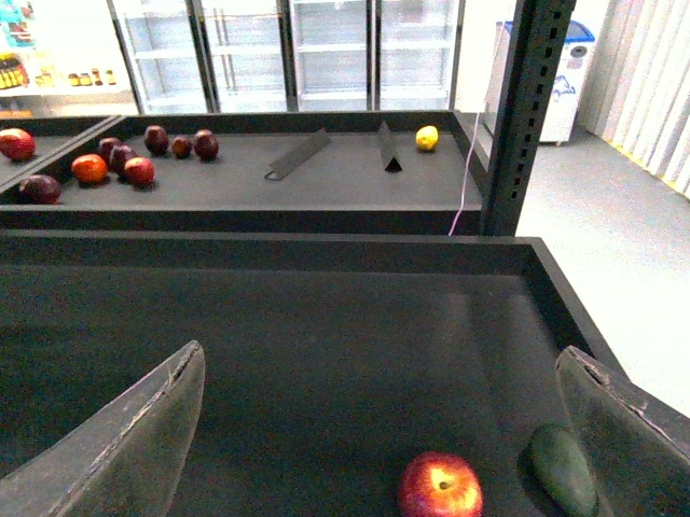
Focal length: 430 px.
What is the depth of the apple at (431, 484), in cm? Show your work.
Actual size ≈ 7.6 cm
Edge pixels: (401, 484), (479, 484)
Size in pixels = 479 - 401 = 78 px
Distance = focal length × actual size / size in pixels = 430 × 7.6 / 78 = 41.9 cm
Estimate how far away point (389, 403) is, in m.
0.559
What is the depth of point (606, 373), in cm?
8.6
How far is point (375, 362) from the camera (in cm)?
61.9
